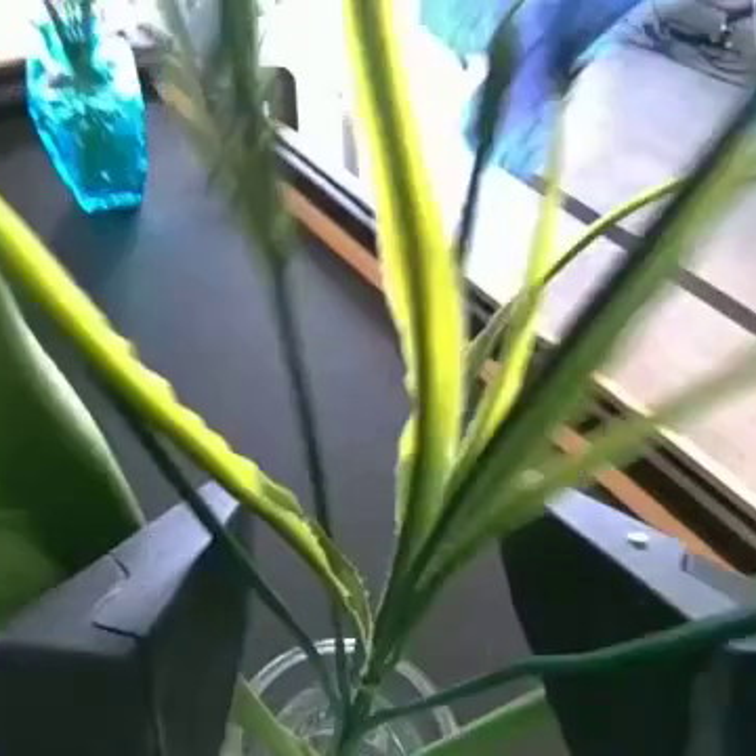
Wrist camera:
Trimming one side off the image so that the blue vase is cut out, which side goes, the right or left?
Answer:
Left
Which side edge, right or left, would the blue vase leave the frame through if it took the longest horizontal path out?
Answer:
Right
